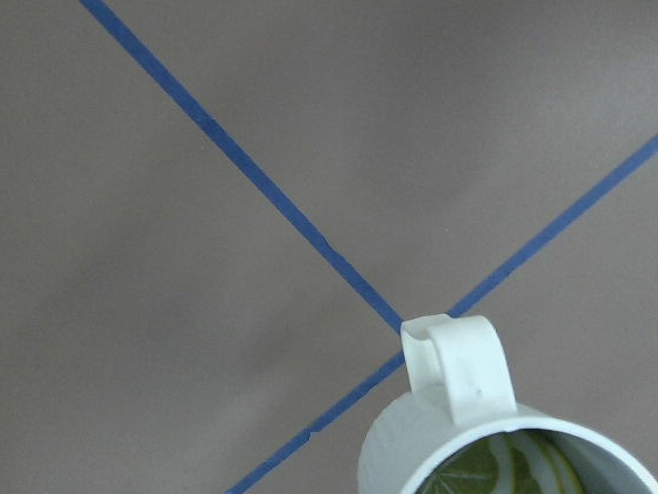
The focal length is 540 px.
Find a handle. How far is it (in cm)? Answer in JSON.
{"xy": [457, 355], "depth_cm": 15.7}
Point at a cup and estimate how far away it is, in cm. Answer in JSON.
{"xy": [460, 402], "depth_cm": 15.5}
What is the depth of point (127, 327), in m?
0.367
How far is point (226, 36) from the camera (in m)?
0.320
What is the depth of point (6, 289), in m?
0.353
